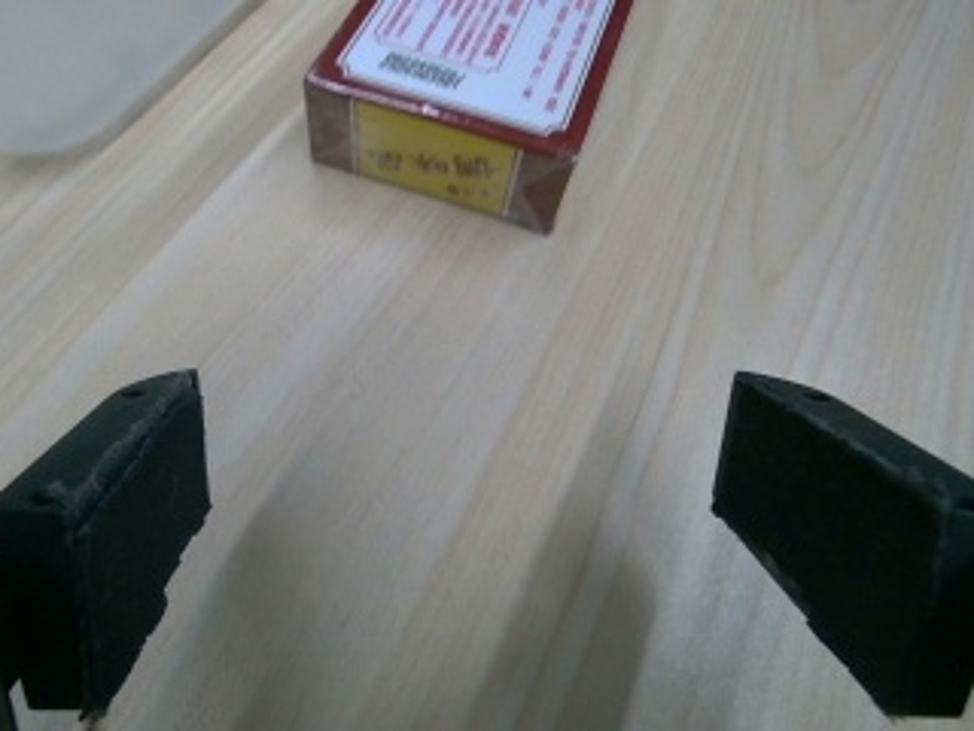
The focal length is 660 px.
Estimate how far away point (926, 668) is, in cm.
6.5
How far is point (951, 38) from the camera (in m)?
0.197
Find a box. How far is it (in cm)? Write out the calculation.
Position in the image: (451, 83)
Opposite edges: (335, 37), (588, 117)
Size in pixels = sqrt((588 - 335)^2 + (117 - 37)^2) = 265 px
Actual size: about 5.7 cm
Depth = focal length * actual size / size in pixels = 660 * 5.7 / 265 = 14.2 cm
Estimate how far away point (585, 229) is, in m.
0.154
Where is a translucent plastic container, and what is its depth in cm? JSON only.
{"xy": [22, 71], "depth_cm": 16.7}
